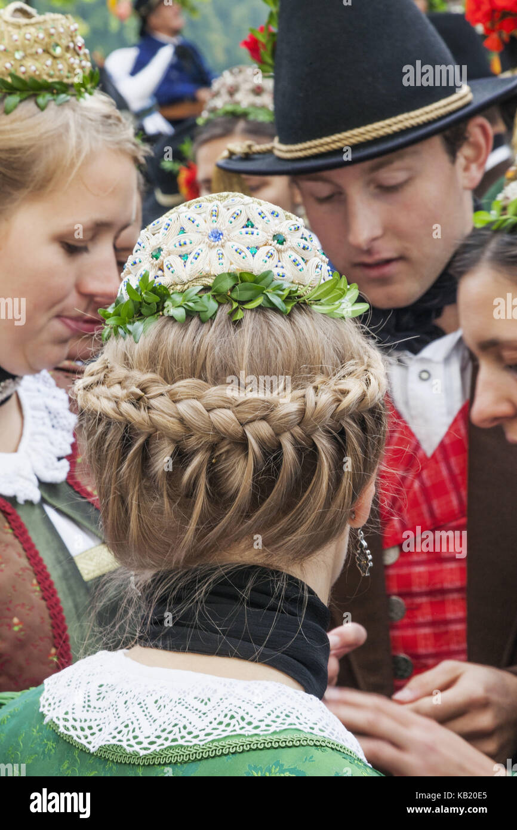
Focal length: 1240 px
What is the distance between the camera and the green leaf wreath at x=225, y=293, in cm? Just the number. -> 68.7
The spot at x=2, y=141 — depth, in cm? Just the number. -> 91.3
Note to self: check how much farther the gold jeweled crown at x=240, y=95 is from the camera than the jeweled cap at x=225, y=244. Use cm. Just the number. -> 71.4
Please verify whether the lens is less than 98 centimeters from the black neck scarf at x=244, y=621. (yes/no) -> Yes.
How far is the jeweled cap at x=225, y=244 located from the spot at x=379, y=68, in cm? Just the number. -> 31.1
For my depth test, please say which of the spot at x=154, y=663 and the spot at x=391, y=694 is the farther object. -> spot at x=391, y=694
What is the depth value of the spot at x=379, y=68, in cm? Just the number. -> 94.8
